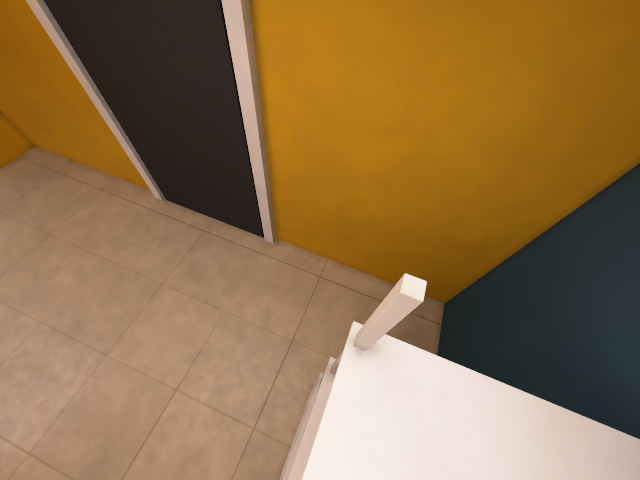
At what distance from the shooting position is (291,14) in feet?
3.50

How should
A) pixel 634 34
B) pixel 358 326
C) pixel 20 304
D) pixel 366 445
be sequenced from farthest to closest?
pixel 20 304
pixel 634 34
pixel 358 326
pixel 366 445

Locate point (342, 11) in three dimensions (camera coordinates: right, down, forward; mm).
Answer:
(83, -848, 997)

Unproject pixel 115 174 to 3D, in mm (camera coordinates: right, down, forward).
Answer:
(-2132, -683, 2802)

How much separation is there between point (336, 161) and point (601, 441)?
1.42m

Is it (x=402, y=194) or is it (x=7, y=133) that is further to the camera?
(x=7, y=133)

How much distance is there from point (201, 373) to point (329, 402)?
5.771 feet

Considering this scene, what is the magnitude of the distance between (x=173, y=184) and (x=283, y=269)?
1.25 meters

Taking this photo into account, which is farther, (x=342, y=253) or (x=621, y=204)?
(x=342, y=253)

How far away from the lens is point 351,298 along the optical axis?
2323mm

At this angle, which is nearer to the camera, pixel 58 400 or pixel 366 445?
pixel 366 445

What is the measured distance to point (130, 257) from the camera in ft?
7.78

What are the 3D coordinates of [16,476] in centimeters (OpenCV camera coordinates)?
(-178.2, 138.9, 157.8)

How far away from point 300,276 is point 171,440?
140.7 centimetres

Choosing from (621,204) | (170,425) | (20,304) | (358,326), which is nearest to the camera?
(358,326)

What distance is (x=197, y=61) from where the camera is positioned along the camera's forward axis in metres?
1.34

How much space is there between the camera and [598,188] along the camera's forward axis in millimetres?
1146

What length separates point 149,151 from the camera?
7.043ft

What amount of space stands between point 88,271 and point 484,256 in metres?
3.07

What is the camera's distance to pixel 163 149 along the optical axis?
205.3cm

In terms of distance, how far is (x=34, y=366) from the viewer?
187.8 centimetres

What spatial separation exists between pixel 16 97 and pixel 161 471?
3.21m

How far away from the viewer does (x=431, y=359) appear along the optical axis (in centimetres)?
60.2
